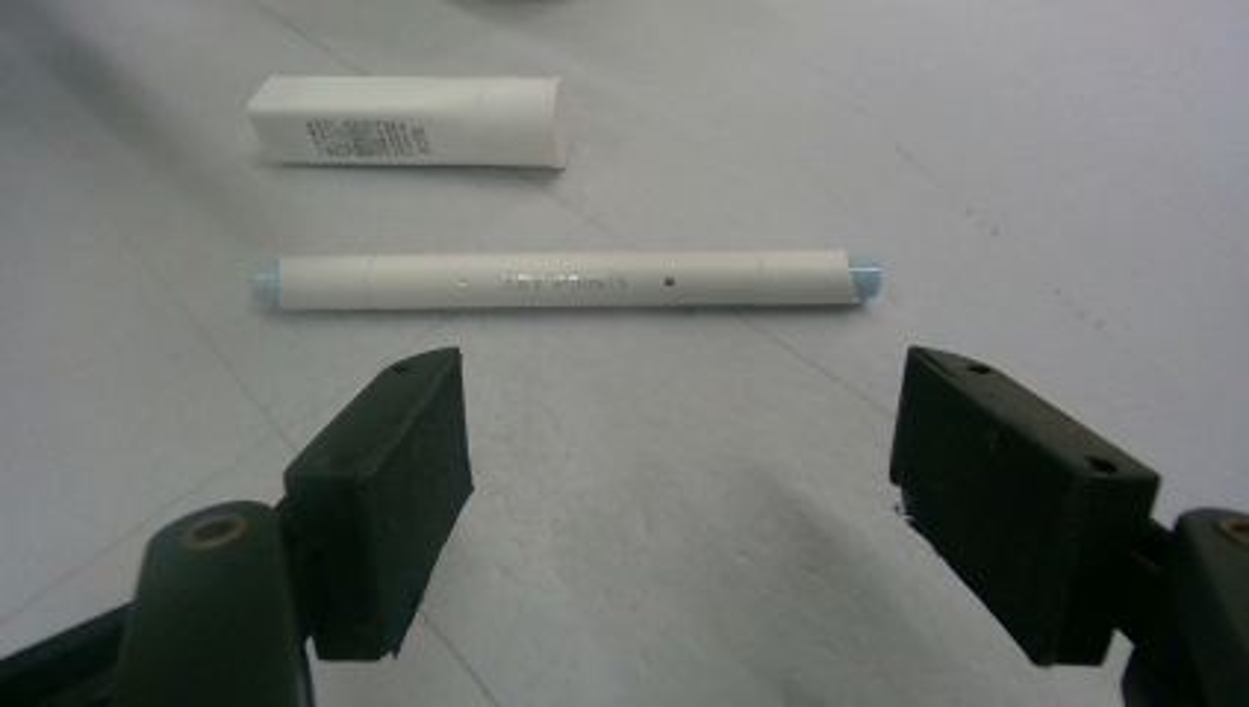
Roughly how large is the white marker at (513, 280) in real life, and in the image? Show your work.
Real size ≈ 14.6 cm
Opposite edges: (254, 283), (879, 277)
Size in pixels = √((879 − 254)² + (283 − 277)²) = 625 px
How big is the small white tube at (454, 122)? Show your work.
Real size ≈ 8.8 cm
Opposite edges: (254, 122), (567, 122)
Size in pixels = 567 − 254 = 313 px
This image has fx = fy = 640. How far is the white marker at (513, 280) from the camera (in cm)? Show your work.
Depth = focal length × real size ÷ size in pixels = 640 × 14.6 ÷ 625 = 15.0 cm
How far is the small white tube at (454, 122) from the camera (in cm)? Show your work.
Depth = focal length × real size ÷ size in pixels = 640 × 8.8 ÷ 313 = 18.0 cm
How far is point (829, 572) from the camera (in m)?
0.117
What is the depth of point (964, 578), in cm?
8.1
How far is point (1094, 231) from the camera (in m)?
0.172
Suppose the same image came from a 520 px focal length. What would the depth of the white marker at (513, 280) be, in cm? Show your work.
Depth = focal length × real size ÷ size in pixels = 520 × 14.6 ÷ 625 = 12.1 cm
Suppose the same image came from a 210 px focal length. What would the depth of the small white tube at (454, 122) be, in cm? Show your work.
Depth = focal length × real size ÷ size in pixels = 210 × 8.8 ÷ 313 = 5.9 cm
